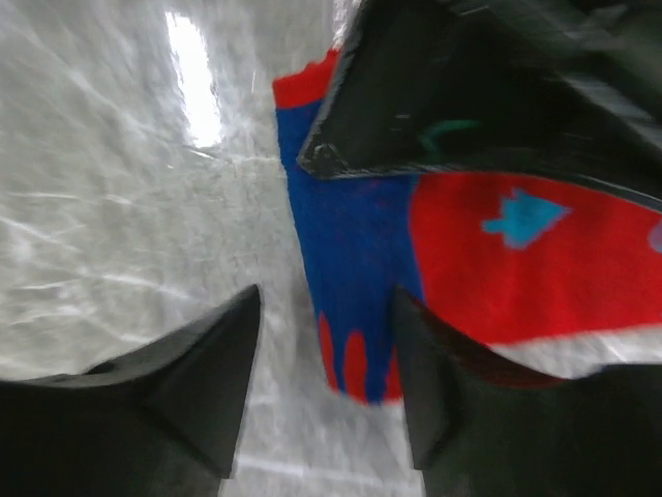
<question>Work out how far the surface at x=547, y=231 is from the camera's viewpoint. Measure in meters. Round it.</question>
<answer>approx. 0.18 m</answer>
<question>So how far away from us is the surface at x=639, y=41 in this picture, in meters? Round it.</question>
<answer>approx. 0.08 m</answer>
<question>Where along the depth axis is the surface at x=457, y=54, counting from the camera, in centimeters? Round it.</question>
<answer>approx. 10 cm</answer>
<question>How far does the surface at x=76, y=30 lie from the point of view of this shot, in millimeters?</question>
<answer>approx. 165 mm</answer>
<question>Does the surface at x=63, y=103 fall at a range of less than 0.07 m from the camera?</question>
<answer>no</answer>
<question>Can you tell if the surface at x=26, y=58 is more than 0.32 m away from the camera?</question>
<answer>no</answer>
